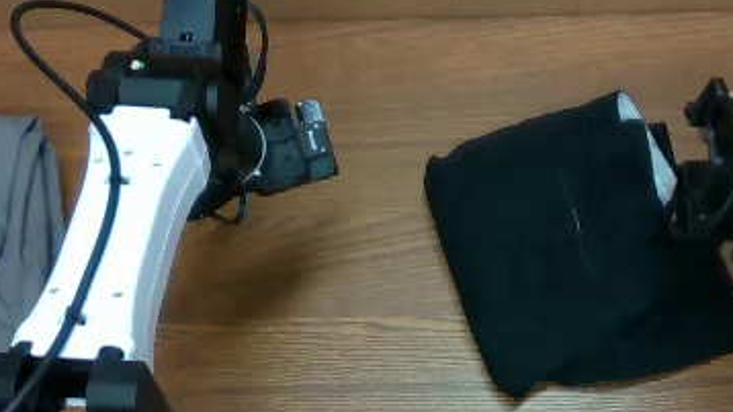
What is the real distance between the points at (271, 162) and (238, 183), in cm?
3.2
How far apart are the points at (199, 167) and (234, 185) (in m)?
0.180
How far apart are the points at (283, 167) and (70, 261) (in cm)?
27.8
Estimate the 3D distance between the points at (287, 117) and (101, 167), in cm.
24.0
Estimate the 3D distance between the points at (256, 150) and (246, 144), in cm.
2.3
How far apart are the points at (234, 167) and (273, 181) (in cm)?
4.8
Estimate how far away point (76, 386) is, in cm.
50.0
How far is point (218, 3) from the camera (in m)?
0.653
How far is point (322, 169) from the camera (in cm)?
77.8
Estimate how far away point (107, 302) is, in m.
0.496
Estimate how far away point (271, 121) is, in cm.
76.4
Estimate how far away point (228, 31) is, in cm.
66.8
